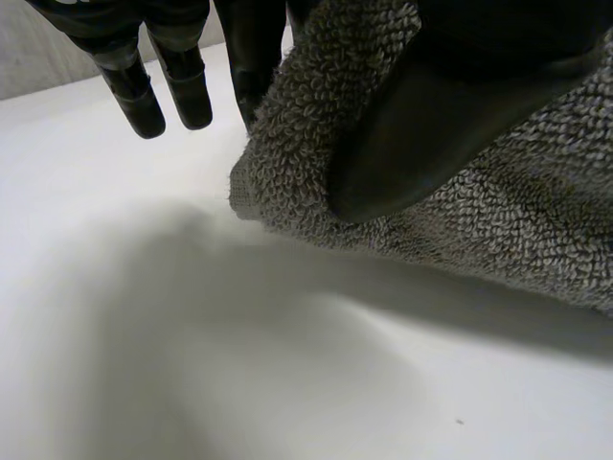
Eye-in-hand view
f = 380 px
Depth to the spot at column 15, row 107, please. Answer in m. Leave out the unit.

0.455

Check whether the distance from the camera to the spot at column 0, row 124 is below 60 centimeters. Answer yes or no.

Yes

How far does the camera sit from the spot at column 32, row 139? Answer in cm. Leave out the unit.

37.0

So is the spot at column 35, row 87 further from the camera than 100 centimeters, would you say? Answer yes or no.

No

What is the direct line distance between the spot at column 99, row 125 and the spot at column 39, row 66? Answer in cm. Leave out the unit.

20.9

